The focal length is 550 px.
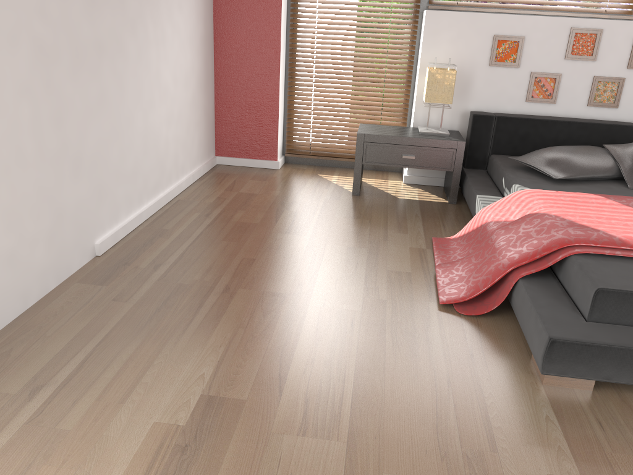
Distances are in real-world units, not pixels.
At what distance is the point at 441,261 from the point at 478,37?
183cm

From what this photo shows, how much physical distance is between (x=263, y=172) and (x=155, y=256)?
1688mm

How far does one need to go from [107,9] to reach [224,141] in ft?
6.01

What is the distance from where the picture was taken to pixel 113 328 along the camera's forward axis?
6.58 ft

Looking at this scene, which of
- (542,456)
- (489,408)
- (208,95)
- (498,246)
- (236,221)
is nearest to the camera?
(542,456)

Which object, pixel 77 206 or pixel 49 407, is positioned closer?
pixel 49 407

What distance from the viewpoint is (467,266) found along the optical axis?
250cm

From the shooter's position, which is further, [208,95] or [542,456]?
[208,95]

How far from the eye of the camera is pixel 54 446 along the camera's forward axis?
1451 millimetres

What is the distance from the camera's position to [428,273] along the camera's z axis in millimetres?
2604

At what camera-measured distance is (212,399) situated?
5.45 feet

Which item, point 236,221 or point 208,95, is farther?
point 208,95

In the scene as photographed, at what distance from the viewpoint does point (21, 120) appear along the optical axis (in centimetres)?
196

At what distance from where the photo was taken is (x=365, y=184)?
4024mm

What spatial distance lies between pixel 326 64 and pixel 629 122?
2.17m

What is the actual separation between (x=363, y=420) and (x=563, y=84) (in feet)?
10.0

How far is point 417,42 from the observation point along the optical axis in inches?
159

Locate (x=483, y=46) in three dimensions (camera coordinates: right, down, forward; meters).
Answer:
(1.13, -1.30, 3.71)

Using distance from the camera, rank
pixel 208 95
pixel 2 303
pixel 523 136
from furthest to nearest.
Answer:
pixel 208 95 → pixel 523 136 → pixel 2 303

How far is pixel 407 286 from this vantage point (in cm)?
246

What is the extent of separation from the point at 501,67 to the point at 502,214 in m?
1.51

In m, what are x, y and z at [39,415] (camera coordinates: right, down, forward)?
(-0.79, 0.50, 1.56)

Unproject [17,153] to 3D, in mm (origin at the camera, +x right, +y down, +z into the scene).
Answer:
(-1067, -301, 1958)
